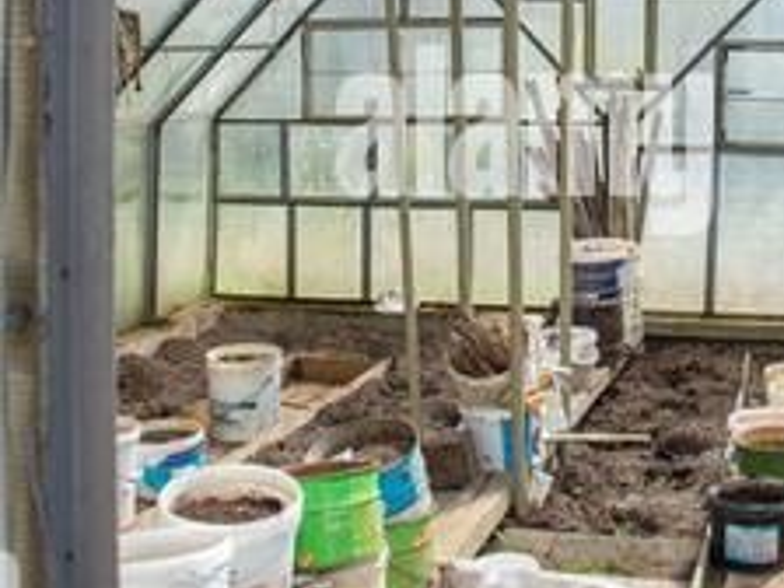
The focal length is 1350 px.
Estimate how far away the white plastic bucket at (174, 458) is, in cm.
451.2
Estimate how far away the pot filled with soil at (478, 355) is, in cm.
471.9
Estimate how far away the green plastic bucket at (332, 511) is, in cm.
335.2
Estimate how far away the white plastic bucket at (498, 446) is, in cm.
467.2
